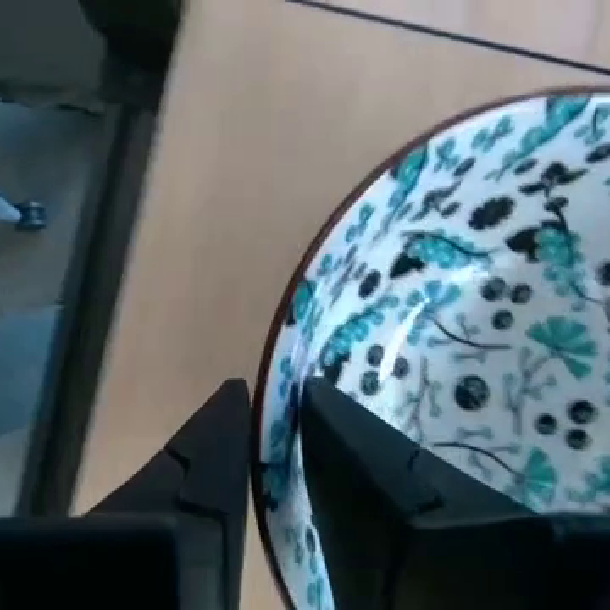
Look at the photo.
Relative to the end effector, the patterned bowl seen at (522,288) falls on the right.
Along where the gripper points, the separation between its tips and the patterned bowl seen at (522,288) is 1.4 inches.
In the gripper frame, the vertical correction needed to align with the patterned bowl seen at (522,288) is 0.5 inches up.
